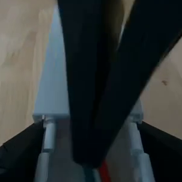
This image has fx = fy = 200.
Depth estimate for point (65, 115), please. (Unit: centimeters) No need to be exact.
Answer: 10 centimeters.
Along the viewing direction, how far away is point (125, 108)? (Unit: centimeters) No need to be exact.
Answer: 6 centimeters.
Guess how far point (95, 179) is from the lens. (Unit: centimeters) No need to be exact.
Answer: 11 centimeters.
Relative to the camera, is point (39, 114) nearer than point (107, 18)?
Answer: No.
For this image, determine the depth of point (124, 116). (Unit: centimeters) No need to be exact.
Answer: 6 centimeters.
Camera-to-point (107, 91) range? (Unit: centimeters) No need to be exact.
Answer: 6 centimeters.
Tell me the distance between point (39, 114) and point (125, 108). (Unit: centimeters) No need to be exact.
Answer: 5 centimeters.
